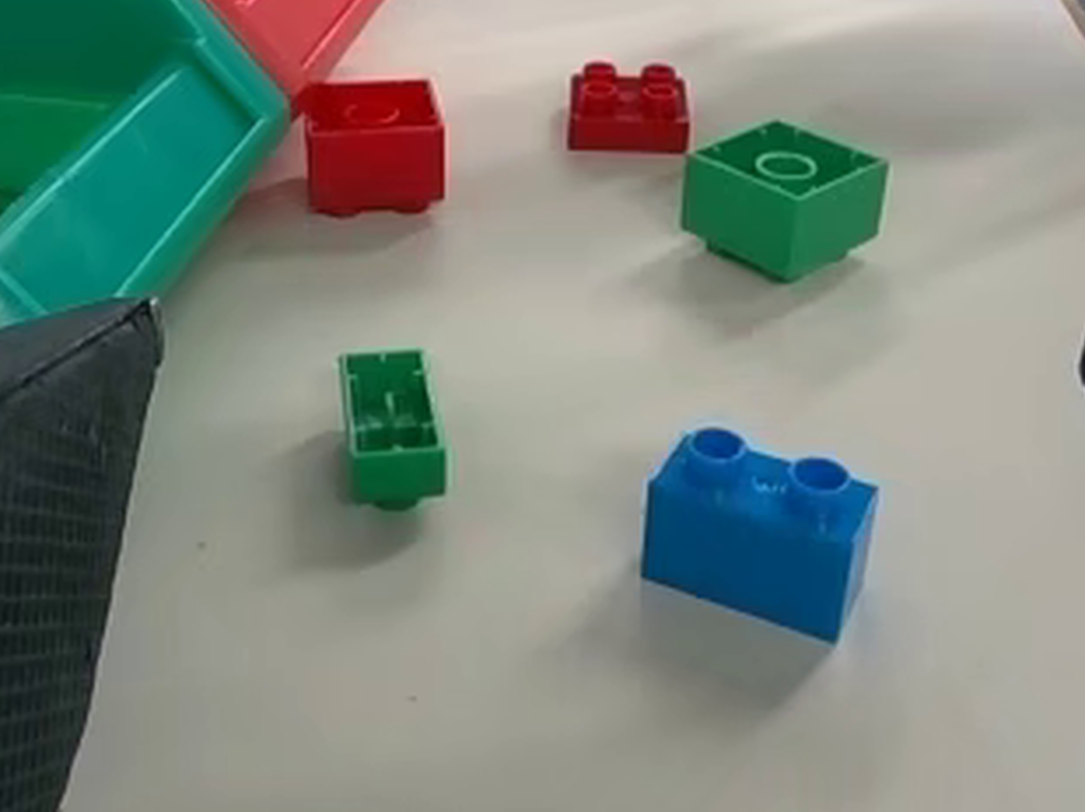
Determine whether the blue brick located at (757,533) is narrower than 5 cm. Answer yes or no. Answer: yes
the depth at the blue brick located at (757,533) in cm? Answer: The blue brick located at (757,533) sits about 21.0 cm away.
